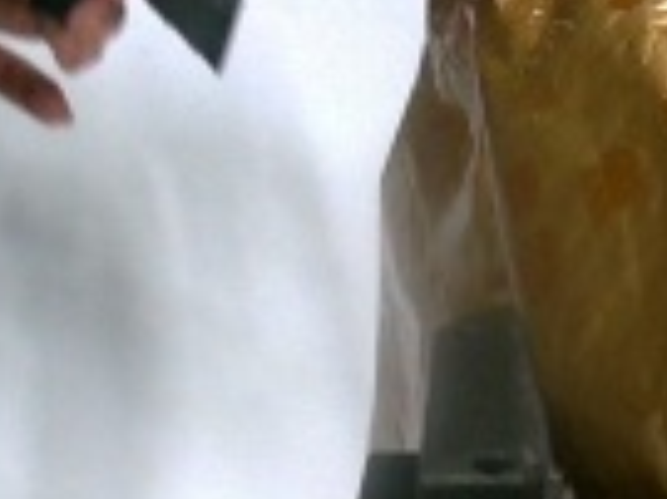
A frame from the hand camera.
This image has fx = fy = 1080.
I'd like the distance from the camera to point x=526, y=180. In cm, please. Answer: 9.1 cm.
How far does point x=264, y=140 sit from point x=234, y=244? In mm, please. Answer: About 76 mm, straight-line.
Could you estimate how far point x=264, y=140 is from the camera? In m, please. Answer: Somewhere near 0.549 m.
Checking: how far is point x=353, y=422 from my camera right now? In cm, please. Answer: 42.4 cm from the camera.
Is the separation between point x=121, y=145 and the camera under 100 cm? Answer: yes
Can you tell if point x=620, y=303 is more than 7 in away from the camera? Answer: no
